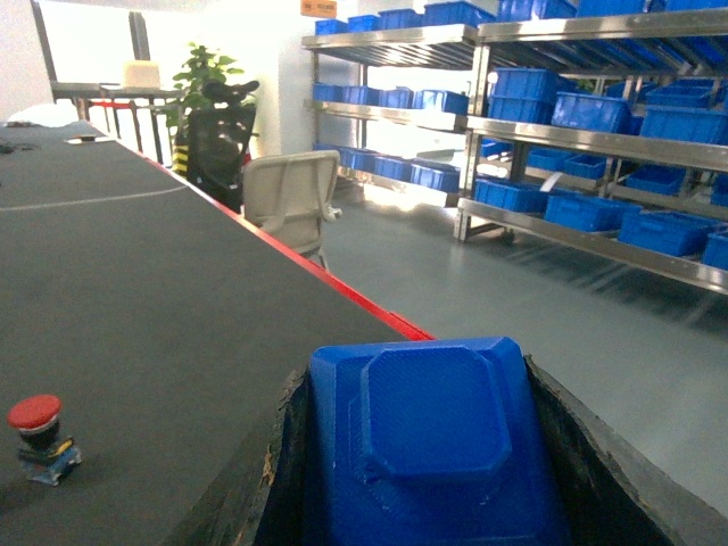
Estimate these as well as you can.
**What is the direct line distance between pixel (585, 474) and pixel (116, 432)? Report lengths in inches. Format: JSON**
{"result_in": 20.9}

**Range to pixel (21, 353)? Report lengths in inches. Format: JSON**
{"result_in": 24.1}

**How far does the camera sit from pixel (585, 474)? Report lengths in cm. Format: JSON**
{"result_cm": 6.9}

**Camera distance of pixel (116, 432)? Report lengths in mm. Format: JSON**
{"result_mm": 484}

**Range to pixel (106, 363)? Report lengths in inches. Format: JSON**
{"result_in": 23.7}

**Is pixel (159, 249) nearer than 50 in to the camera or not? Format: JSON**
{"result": true}

